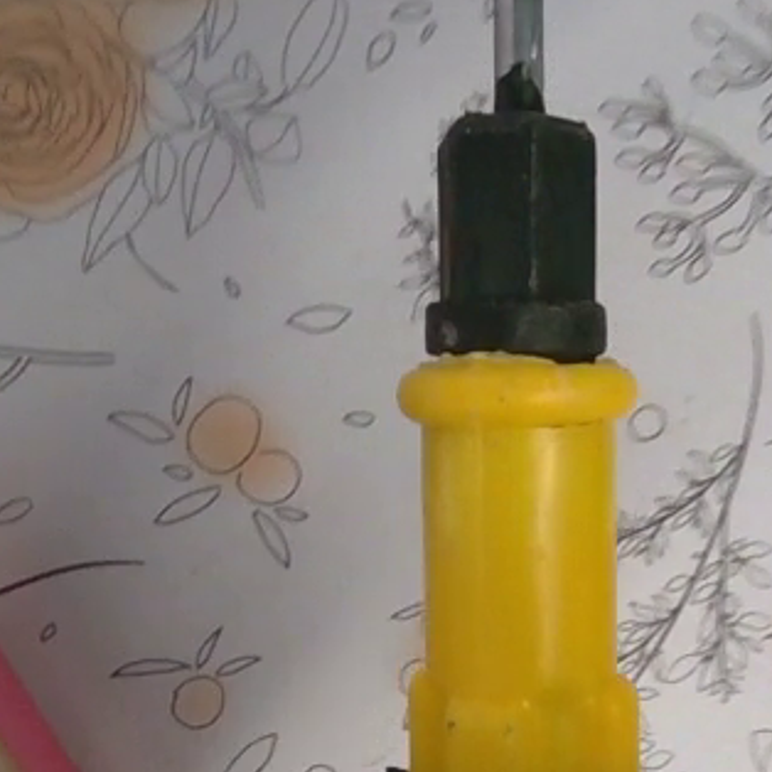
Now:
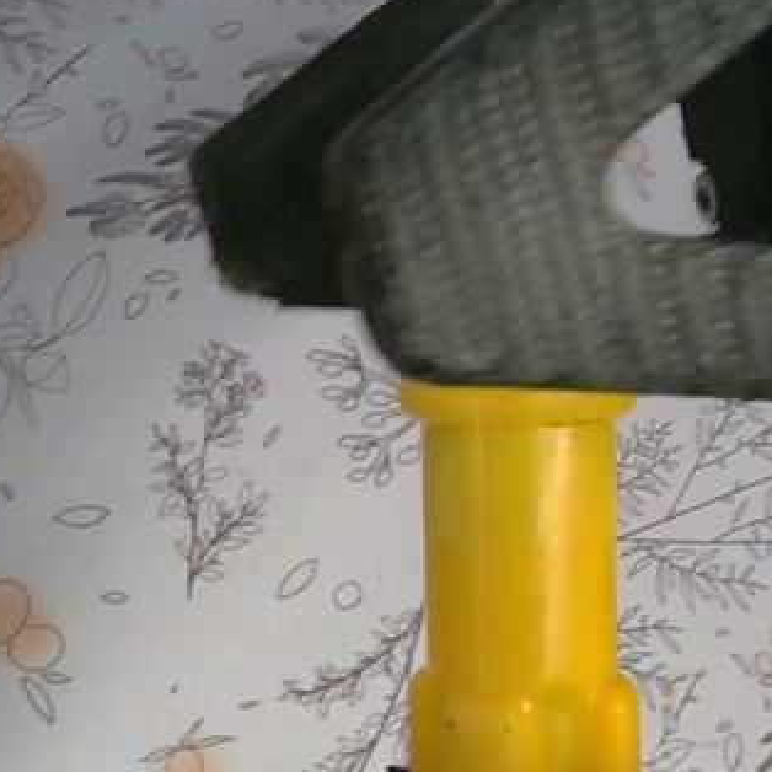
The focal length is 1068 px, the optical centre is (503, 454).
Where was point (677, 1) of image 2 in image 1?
moved
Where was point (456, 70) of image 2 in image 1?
moved
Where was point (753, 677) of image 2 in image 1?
out of view
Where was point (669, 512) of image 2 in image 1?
out of view
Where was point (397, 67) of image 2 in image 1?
moved
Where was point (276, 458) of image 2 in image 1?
hidden
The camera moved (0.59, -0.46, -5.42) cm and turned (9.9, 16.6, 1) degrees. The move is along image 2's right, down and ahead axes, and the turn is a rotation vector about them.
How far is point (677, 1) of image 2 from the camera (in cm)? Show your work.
In image 1: it moved, so can't triangulate
Estimated depth ≈ 6.4 cm
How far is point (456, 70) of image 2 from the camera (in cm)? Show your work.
In image 1: it moved, so can't triangulate
Estimated depth ≈ 6.3 cm
